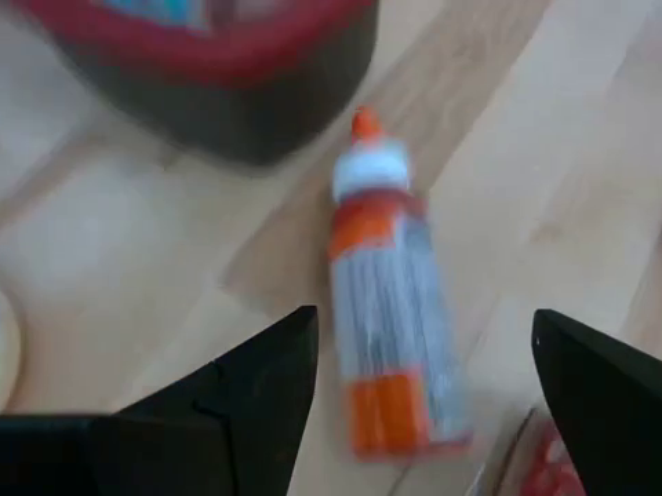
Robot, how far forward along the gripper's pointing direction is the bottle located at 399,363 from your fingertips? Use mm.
approx. 8 millimetres
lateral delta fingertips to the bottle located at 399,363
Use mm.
left: 7 millimetres
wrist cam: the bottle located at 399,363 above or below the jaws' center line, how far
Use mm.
down: 16 millimetres
